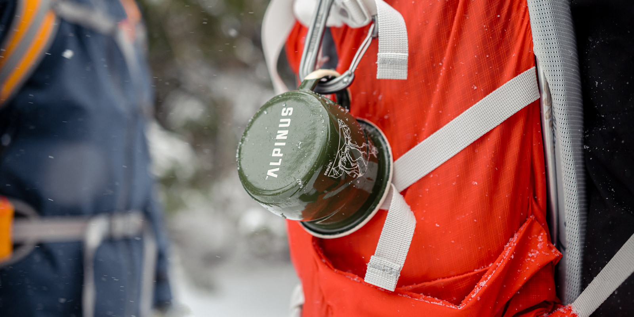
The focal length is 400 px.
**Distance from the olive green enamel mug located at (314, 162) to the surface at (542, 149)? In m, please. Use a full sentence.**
The distance from the surface at (542, 149) to the olive green enamel mug located at (314, 162) is 0.136 meters.

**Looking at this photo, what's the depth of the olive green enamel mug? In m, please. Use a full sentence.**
Measured from the camera, the olive green enamel mug is 0.214 meters away.

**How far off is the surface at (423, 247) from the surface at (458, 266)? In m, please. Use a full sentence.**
The distance of the surface at (458, 266) from the surface at (423, 247) is about 0.022 meters.

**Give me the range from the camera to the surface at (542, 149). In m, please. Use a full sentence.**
The camera is separated from the surface at (542, 149) by 0.237 meters.

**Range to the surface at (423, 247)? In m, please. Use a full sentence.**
The depth at the surface at (423, 247) is 0.244 meters.

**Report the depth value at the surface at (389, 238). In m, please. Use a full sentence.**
Relative to the camera, the surface at (389, 238) sits at a depth of 0.236 meters.

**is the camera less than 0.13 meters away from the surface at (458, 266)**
No

